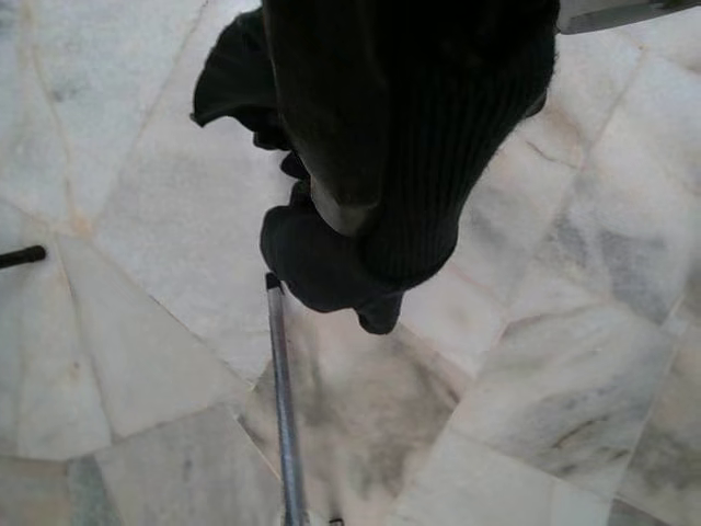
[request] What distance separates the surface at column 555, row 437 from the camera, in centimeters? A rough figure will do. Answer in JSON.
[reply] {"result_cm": 70}
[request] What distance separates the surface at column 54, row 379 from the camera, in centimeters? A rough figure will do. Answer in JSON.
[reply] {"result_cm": 64}
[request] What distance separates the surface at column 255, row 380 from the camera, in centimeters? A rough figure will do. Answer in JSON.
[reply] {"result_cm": 65}
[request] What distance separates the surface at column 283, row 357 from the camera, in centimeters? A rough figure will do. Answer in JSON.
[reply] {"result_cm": 52}
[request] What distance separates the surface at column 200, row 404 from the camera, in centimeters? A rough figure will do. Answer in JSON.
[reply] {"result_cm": 66}
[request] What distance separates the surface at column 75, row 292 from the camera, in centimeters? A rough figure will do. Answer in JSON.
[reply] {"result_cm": 62}
